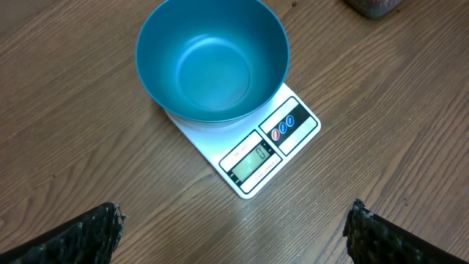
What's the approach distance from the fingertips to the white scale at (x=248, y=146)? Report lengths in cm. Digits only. 20.2
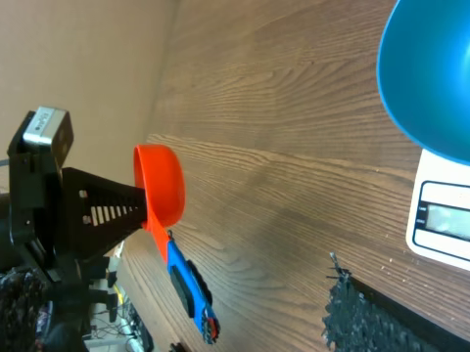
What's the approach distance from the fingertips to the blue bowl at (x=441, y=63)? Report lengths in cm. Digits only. 18.0
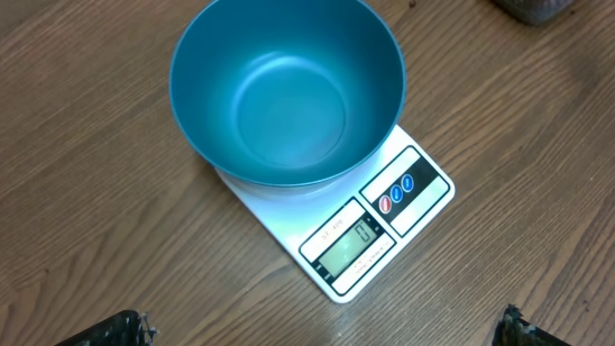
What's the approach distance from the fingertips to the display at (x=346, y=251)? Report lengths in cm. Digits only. 18.9
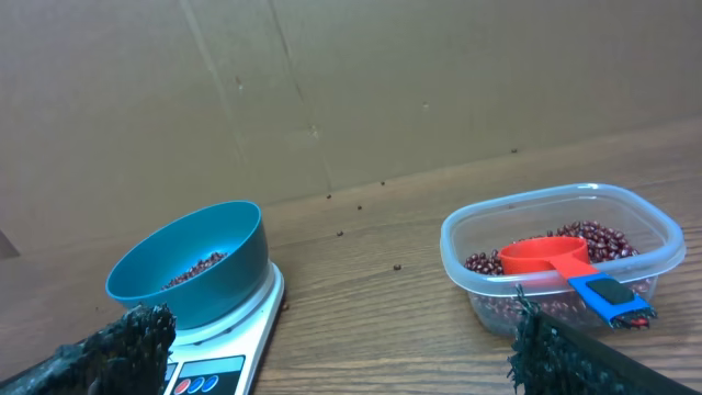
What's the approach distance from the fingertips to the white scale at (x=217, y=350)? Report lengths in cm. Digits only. 17.2
